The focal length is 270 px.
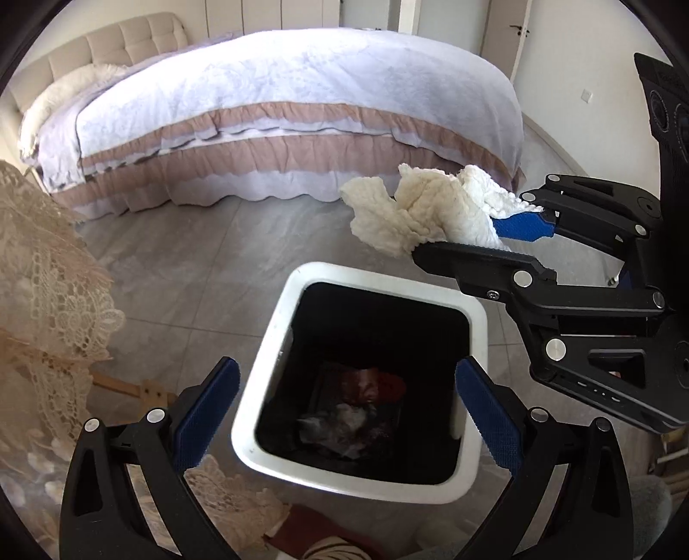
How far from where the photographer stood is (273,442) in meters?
0.218

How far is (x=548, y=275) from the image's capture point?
7.7cm

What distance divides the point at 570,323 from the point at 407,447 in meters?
0.359

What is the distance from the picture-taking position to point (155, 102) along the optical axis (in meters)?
0.426

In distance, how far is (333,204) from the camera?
746 millimetres

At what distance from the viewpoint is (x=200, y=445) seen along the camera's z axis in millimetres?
71

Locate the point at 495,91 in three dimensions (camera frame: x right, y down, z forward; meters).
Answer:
(0.328, -0.433, 0.391)

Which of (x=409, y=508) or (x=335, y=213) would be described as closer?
(x=409, y=508)

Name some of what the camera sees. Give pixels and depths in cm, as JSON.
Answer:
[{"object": "bed", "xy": [280, 107], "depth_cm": 48.3}, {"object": "white trash bin", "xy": [276, 344], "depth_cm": 22.5}]

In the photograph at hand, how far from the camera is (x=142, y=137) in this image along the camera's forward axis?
1.636ft

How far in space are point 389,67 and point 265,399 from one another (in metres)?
0.592

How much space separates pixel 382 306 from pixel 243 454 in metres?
0.198

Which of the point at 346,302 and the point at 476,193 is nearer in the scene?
the point at 476,193

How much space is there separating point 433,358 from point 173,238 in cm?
76.6

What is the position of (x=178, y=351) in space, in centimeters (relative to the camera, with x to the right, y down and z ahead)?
(-37.1, 13.8, 49.6)

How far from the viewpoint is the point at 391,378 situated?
442mm

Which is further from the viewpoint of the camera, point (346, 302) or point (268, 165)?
point (268, 165)

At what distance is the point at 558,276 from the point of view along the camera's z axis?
2.058 feet
